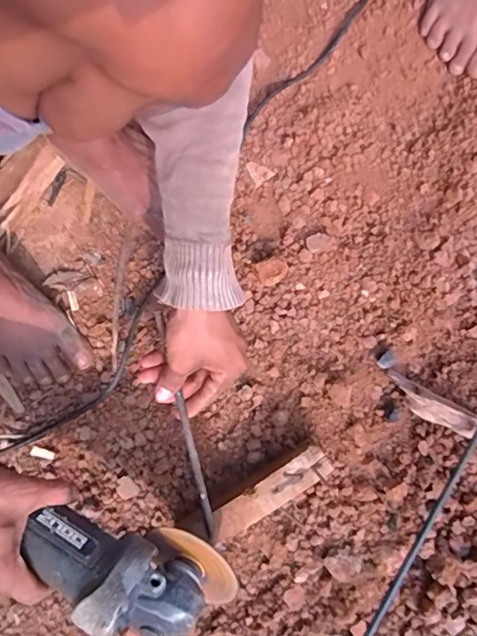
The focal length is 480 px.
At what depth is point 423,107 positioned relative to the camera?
2.164ft

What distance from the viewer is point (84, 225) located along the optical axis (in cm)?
60.1

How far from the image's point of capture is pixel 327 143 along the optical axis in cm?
61.6

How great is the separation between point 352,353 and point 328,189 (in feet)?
0.683

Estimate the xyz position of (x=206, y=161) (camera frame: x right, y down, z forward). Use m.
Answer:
(-0.026, -0.127, 0.392)

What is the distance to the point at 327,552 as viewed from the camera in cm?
53.0

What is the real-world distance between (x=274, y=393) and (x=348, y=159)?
31.0cm

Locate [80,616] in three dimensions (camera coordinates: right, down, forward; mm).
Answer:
(-124, 235, 374)

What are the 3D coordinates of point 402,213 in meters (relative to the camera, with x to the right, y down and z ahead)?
(0.206, -0.131, 0.613)

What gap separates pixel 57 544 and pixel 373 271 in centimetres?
44.5

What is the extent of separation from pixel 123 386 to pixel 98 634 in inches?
10.10

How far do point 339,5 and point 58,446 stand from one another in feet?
2.254

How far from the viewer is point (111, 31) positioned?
0.589ft

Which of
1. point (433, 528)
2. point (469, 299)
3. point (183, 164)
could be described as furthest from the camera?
point (469, 299)

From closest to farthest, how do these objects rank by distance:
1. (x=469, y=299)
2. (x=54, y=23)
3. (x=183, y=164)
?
(x=54, y=23), (x=183, y=164), (x=469, y=299)

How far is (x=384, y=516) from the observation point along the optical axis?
1.727 feet

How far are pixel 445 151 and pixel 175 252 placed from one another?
0.413 m

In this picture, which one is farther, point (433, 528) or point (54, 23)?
point (433, 528)

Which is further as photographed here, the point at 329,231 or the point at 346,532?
the point at 329,231

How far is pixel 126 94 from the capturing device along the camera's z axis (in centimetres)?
24.9

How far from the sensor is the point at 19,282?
1.760ft

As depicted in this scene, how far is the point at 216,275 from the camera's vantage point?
413 mm

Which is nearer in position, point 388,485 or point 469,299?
point 388,485
